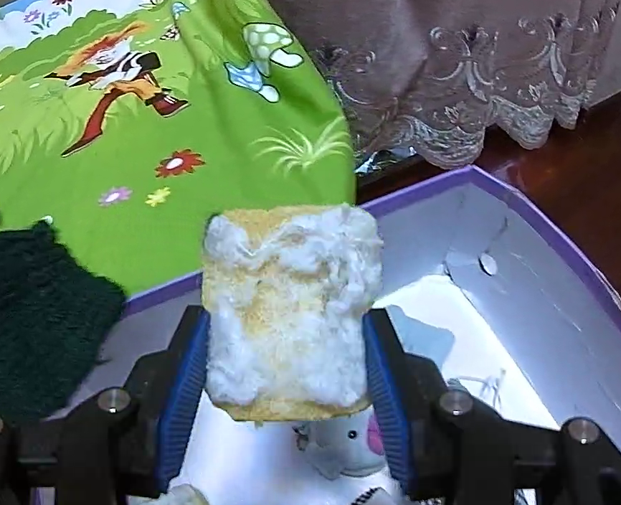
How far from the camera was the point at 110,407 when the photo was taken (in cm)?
7.5

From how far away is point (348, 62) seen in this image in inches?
29.02

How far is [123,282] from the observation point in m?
0.242

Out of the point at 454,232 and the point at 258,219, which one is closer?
the point at 258,219

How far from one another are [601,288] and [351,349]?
174 mm

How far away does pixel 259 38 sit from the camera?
33.1 cm

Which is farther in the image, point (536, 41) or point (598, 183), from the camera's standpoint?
point (598, 183)

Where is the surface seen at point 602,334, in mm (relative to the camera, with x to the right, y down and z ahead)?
(168, 52, 212)

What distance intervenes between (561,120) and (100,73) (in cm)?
108.0

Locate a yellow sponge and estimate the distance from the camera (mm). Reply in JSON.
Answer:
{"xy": [292, 308], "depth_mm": 124}

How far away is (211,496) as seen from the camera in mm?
252

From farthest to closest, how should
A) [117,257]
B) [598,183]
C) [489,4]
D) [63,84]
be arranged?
[598,183] > [489,4] > [63,84] > [117,257]

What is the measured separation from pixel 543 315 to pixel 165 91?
36.0cm

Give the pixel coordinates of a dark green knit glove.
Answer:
[8, 308]

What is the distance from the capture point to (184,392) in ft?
0.296

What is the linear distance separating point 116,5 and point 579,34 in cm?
96.2

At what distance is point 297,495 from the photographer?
0.833ft

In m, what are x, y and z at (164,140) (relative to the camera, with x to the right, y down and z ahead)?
(-0.114, -0.086, 0.324)

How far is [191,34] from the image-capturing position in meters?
0.404
